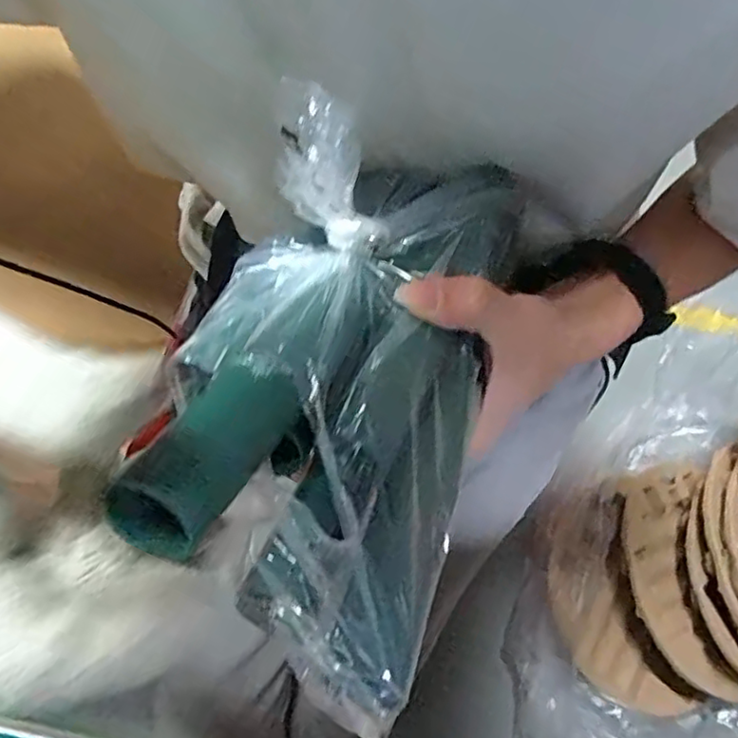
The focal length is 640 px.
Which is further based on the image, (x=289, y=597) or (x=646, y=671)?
(x=646, y=671)

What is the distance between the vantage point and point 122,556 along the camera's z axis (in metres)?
0.202

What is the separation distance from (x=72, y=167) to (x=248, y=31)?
228mm

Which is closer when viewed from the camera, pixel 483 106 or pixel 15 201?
pixel 483 106

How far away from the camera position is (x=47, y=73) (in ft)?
1.399

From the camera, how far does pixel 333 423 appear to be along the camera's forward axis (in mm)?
219

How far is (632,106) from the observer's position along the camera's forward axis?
26.2 centimetres

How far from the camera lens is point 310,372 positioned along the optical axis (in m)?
0.221

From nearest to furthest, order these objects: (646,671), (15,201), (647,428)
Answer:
(15,201) → (646,671) → (647,428)

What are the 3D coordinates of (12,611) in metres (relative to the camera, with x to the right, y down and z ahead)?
(-0.079, 0.054, 0.148)

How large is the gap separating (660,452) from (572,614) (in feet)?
1.042

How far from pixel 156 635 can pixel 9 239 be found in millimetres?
346

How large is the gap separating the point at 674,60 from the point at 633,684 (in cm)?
83.6

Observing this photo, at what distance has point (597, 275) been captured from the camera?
0.348 metres

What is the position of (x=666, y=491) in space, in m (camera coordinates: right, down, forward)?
(0.424, 0.174, 0.906)

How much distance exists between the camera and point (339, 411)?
0.221 m

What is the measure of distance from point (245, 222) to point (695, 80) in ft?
0.758

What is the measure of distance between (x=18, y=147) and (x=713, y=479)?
0.863 metres

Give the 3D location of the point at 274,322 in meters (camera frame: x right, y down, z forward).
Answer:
(-0.035, -0.018, 0.243)

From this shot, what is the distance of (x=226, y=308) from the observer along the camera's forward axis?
0.260 m

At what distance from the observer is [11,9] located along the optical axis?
30.4cm

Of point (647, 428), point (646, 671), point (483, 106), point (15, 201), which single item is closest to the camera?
point (483, 106)

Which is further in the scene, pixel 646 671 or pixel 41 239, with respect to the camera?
pixel 646 671
